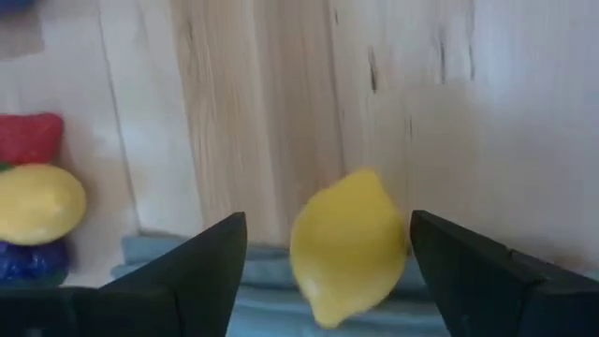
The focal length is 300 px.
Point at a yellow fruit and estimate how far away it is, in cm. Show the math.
Pixel: (42, 193)
Edges: (43, 165), (43, 242)
Size in pixels = 242 − 165 = 77 px
Real size ≈ 4.2 cm
Depth = focal length × real size / size in pixels = 300 × 4.2 / 77 = 16.4 cm
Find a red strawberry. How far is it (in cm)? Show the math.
Pixel: (32, 131)
Edges: (31, 115), (31, 162)
Size in pixels = 162 − 115 = 47 px
Real size ≈ 2.7 cm
Depth = focal length × real size / size in pixels = 300 × 2.7 / 47 = 17.2 cm
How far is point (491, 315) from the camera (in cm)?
6.7
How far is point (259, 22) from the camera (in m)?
0.136
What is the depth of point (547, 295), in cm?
5.4
